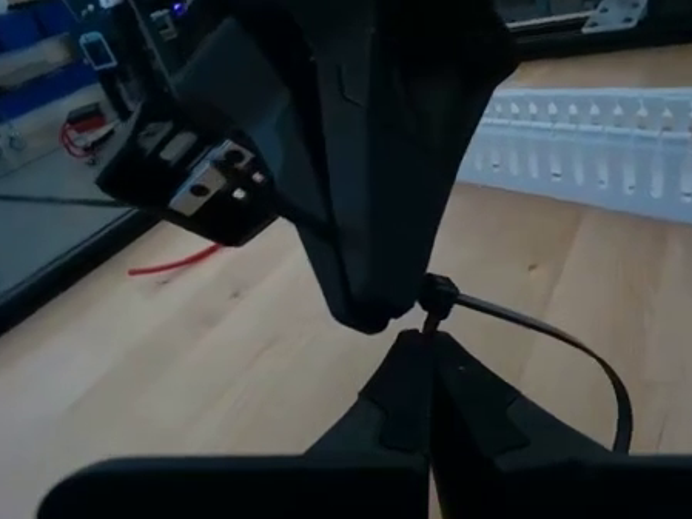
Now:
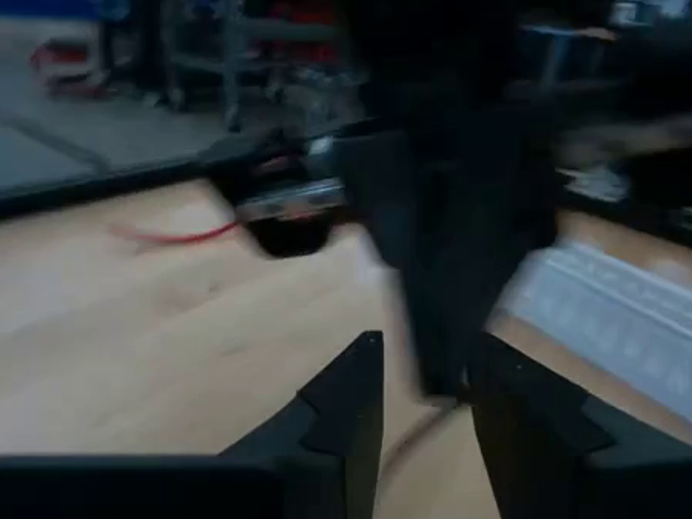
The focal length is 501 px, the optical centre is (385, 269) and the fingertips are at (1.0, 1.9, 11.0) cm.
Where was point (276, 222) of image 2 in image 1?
[220, 207]
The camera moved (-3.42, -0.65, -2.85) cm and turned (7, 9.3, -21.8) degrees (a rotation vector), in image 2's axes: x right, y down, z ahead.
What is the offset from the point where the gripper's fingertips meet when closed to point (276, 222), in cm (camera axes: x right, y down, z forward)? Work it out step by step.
Same point in image 1: (220, 207)
Lens distortion: small
Without the rotation = (220, 207) rotated by (-7, -9.3, 21.8) degrees = (155, 190)
Parallax in x = 155 − 276 = -121 px
Pixels from centre = 155 − 385 = -230 px
Depth = (focal length × move right − pixels from centre × move ahead) ÷ parallax = (501 × (-3.42) − (-230) × (-2.85)) ÷ (-121) = (-1713.42 − 655.5) ÷ (-121) = -2368.92 ÷ (-121) = 19.6 cm
Right of the camera = (x − centre x) × depth ÷ focal length = (276 − 385) × 19.6 ÷ 501 = -4.3 cm
Down from the camera = (y − centre y) × depth ÷ focal length = (222 − 269) × 19.6 ÷ 501 = -1.8 cm
Offset = (right, down, depth) − fingertips = (-4.3, -1.8, 19.6) − (1.0, 1.9, 11.0) = (-5.3, -3.7, 8.6) cm
Between the fingers? no
